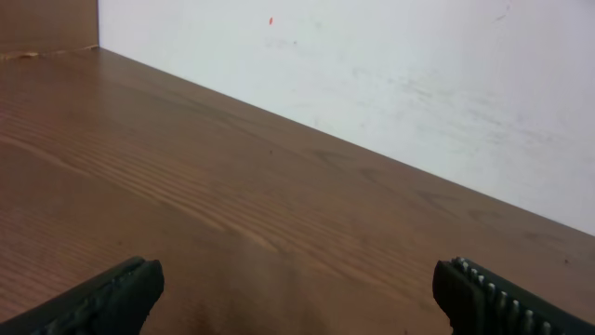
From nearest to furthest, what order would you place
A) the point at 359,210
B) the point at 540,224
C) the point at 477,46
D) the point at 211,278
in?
1. the point at 211,278
2. the point at 359,210
3. the point at 477,46
4. the point at 540,224

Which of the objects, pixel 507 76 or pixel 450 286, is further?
pixel 507 76

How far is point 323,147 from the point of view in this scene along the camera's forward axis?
567 mm

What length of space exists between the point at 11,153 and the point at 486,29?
667 mm

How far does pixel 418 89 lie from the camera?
54.3 cm

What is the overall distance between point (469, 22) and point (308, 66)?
0.898ft

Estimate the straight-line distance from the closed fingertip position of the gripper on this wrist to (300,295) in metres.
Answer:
0.212

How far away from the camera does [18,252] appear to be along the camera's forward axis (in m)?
0.241

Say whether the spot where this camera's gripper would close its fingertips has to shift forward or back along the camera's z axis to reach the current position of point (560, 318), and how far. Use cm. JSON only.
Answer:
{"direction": "back", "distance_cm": 3.5}

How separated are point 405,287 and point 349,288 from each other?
73 millimetres

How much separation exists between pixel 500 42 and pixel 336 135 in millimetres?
315

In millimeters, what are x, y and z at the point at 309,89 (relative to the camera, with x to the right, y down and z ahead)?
(18, -151, 585)

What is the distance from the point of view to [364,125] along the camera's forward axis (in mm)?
593

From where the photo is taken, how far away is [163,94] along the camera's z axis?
54.9 cm

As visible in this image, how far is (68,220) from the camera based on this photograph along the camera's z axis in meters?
0.280

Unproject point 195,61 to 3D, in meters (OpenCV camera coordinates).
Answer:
(-0.211, -0.215, 0.610)

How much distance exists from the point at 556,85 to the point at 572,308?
1.129ft

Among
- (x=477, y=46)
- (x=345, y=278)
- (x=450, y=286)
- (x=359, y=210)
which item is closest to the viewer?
(x=450, y=286)

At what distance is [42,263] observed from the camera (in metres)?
0.240

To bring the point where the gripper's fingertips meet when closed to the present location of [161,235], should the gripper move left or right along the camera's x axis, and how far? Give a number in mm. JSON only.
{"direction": "left", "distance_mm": 136}

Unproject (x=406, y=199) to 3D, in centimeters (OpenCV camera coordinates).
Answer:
(17.6, 5.2, 49.8)

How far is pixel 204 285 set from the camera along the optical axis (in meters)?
0.268

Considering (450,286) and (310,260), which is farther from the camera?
(310,260)

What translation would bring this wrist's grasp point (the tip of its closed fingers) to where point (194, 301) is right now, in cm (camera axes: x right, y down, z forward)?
(-8.8, 7.8, 15.8)

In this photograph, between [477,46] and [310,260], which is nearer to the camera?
[310,260]

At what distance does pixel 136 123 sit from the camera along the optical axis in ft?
1.466

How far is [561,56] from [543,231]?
0.306 metres
